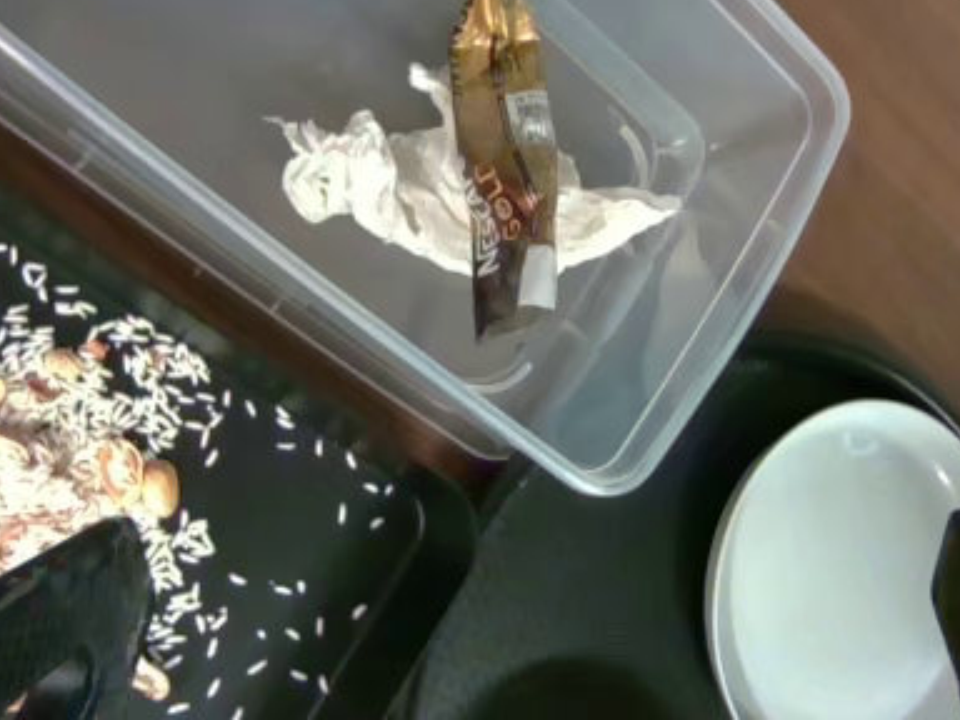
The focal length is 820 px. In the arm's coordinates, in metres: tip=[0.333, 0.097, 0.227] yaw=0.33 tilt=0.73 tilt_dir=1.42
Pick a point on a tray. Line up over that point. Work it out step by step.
Tray: pixel (373, 566)
Going straight down, the gripper lands at: (306, 457)
Gap right in the image ≈ 0.028 m
Gap up in the image ≈ -0.042 m
Image right, in the arm's axes = (cos(yaw), sin(yaw)) = (cos(0.33), sin(0.33)) = (0.946, 0.324)
Image up, in the arm's axes = (-sin(yaw), cos(yaw)) = (-0.324, 0.946)
Move = gap right * image right + gap up * image up = 0.028 * (0.946, 0.324) + (-0.042) * (-0.324, 0.946) = (0.040, -0.031) m
Target = tip + move = (0.333, 0.097) + (0.040, -0.031) = (0.373, 0.066) m
Distance to move = sqrt(0.040^2 + (-0.031)^2) = 0.051 m
Already lined up (within 0.02 m)? 0.051 >= 0.02, so no
